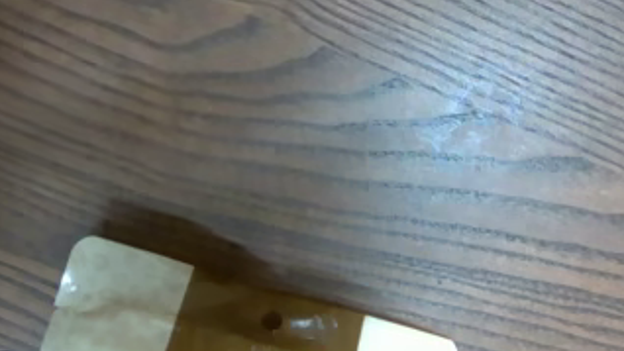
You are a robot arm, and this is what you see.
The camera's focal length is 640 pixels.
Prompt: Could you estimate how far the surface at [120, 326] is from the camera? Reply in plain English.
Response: Close to 0.230 metres.

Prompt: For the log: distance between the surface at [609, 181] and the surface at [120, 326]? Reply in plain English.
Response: 0.199 metres or so.

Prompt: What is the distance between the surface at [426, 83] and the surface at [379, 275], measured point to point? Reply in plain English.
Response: They're about 0.080 metres apart.

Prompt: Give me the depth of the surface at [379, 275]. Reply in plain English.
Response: I'd estimate 0.259 metres.

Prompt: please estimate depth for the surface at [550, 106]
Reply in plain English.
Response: Maybe 0.252 metres.

